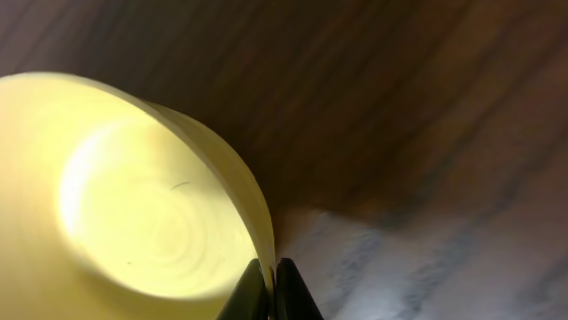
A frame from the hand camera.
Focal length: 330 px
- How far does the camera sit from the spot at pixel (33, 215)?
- 5.1 in, roughly.
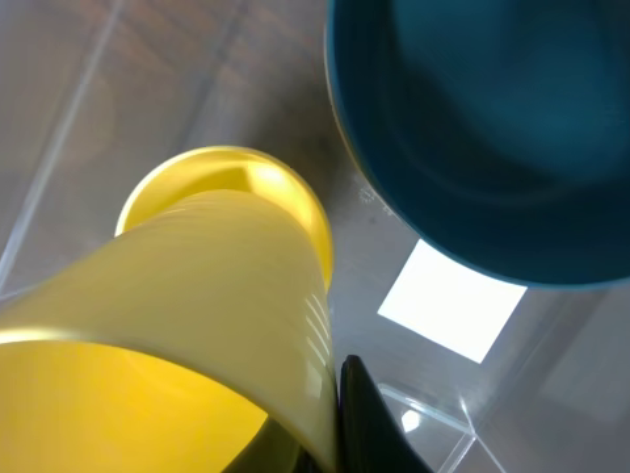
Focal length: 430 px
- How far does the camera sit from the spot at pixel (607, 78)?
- 7.5 in, roughly.
